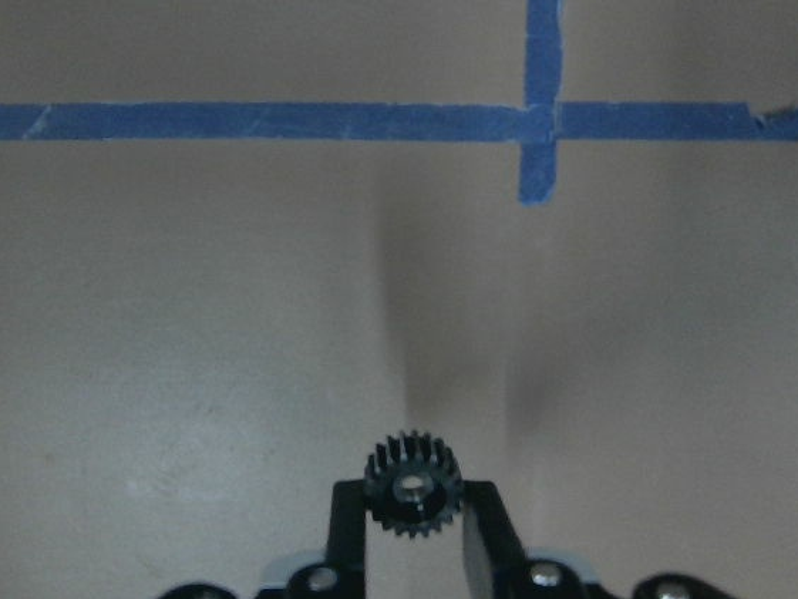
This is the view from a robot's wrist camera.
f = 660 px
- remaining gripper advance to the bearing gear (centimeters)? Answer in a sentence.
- Along the tool axis, the bearing gear sits beyond the tool tip by 0.6 centimeters.
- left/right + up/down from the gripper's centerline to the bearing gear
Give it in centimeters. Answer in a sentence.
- Centering the claw on the bearing gear means moving it 0.0 centimeters right and 0.7 centimeters up.
